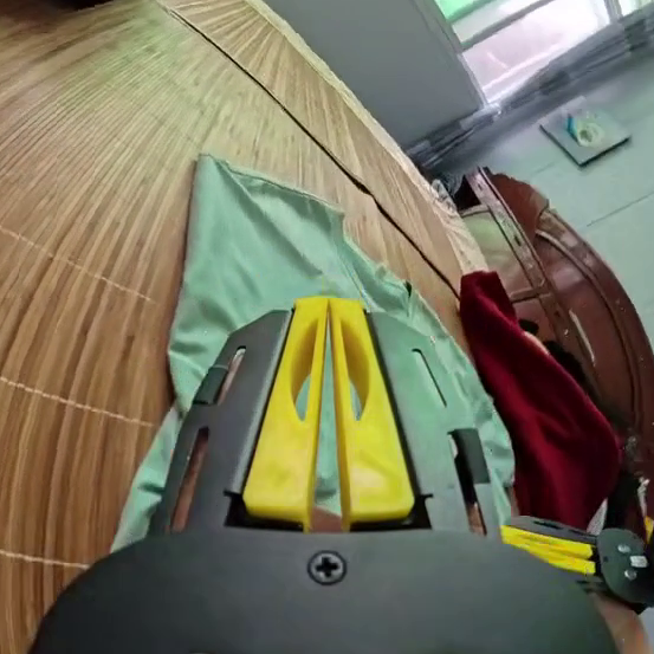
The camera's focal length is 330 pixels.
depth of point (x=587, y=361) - 50 inches
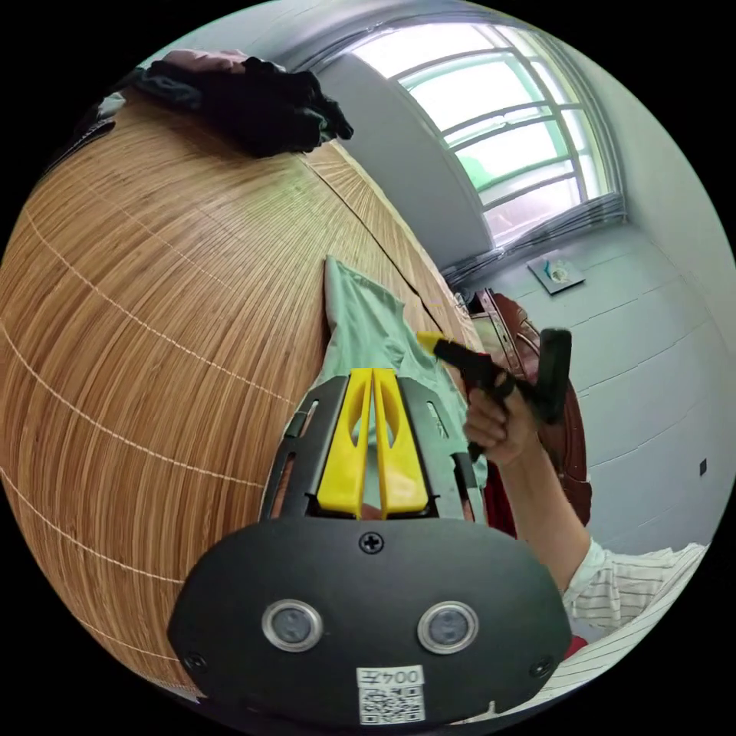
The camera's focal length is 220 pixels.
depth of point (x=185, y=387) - 5 inches
